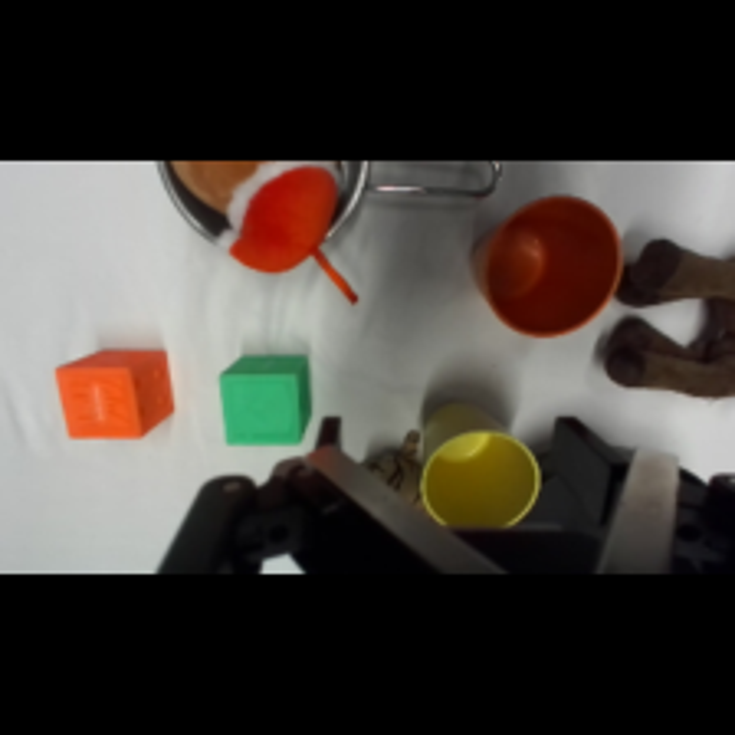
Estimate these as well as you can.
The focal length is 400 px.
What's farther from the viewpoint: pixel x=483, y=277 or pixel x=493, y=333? pixel x=493, y=333
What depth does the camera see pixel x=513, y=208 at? 11.8 in
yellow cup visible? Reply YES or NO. YES
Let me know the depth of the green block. 11.6 in
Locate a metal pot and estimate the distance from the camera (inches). x=201, y=221, 10.5 in
